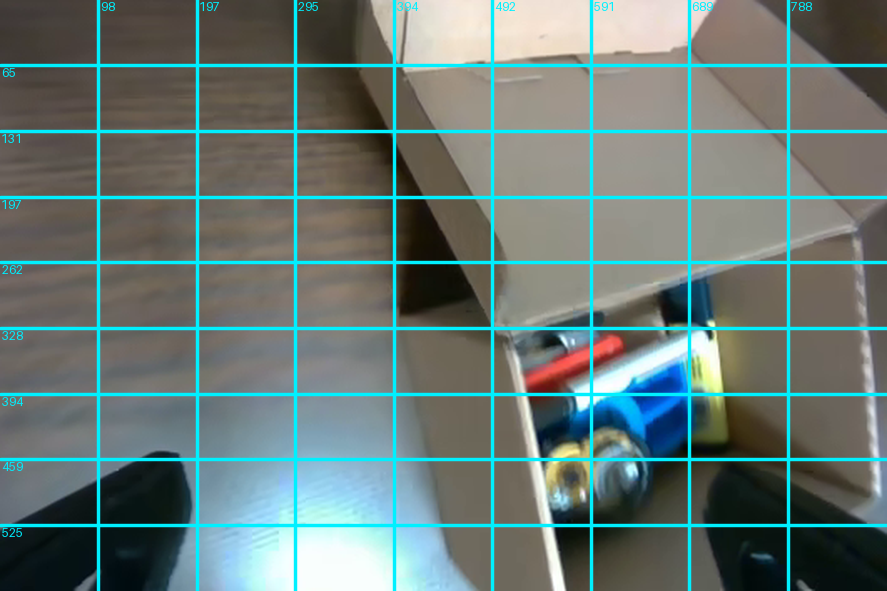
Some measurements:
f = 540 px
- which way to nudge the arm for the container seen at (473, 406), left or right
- right
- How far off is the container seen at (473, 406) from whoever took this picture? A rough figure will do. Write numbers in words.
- twenty-one centimetres
